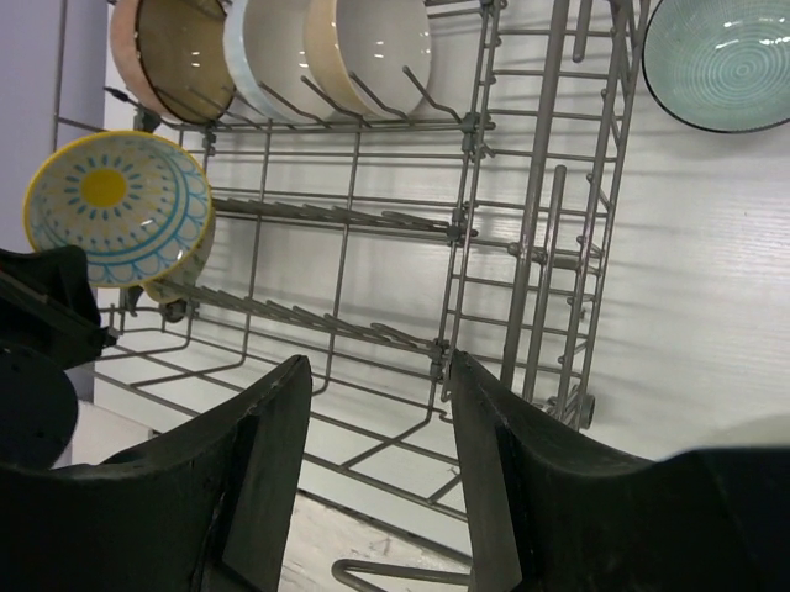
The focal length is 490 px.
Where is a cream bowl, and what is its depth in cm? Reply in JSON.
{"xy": [363, 37], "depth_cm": 36.2}
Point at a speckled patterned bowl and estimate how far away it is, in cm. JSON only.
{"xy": [125, 196], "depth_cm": 36.8}
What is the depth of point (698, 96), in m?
0.32
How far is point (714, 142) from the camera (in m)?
0.34
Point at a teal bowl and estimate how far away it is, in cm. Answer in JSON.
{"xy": [717, 54], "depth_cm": 31.5}
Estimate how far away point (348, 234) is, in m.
0.47
